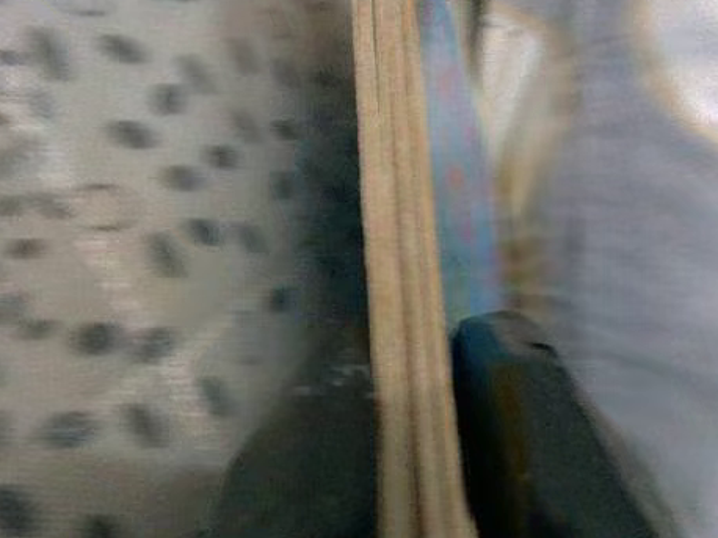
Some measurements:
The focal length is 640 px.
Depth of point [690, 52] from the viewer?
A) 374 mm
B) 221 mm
B

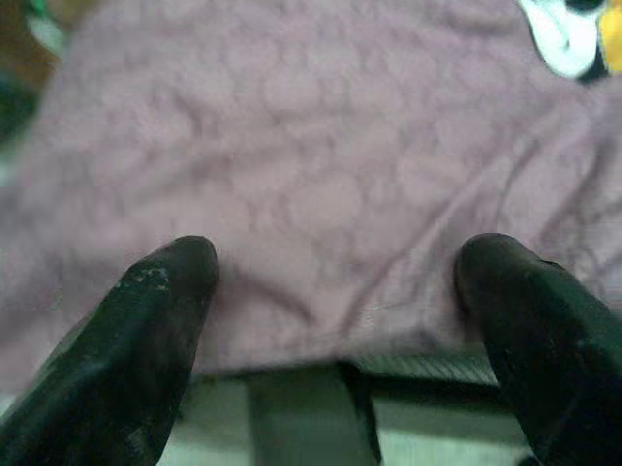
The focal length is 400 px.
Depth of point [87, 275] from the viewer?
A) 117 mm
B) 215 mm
A

